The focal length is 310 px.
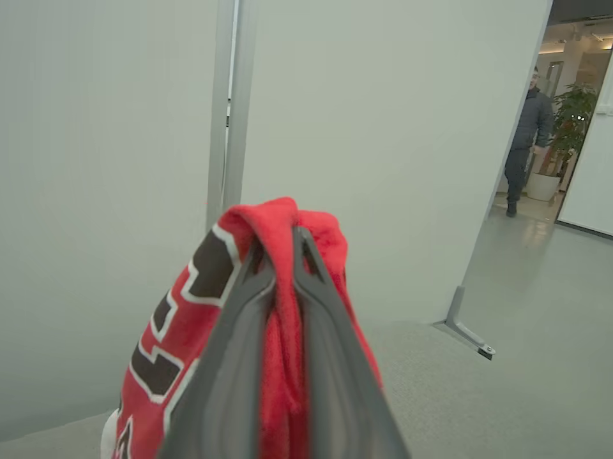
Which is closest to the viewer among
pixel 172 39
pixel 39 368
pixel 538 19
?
pixel 172 39

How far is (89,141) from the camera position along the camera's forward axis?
47.0 cm

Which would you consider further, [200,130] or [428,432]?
[200,130]

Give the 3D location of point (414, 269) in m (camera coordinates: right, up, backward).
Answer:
(0.363, -0.136, -1.103)

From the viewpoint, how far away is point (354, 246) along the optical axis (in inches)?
35.47

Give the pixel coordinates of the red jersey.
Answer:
(179,332)

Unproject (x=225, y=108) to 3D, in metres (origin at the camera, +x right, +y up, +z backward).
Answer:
(-0.150, 0.227, -0.558)

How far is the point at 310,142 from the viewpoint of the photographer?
0.702 metres

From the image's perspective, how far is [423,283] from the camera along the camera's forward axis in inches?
45.61

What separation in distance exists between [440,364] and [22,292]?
0.784m

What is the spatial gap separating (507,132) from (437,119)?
11.59 inches

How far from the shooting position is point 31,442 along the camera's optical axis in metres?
0.318

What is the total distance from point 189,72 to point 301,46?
9.12 inches

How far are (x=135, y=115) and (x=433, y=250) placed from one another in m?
0.991

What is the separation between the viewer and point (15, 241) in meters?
0.457

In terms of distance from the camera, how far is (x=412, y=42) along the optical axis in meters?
0.733

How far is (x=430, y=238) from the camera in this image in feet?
3.543

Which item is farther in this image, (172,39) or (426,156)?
(426,156)
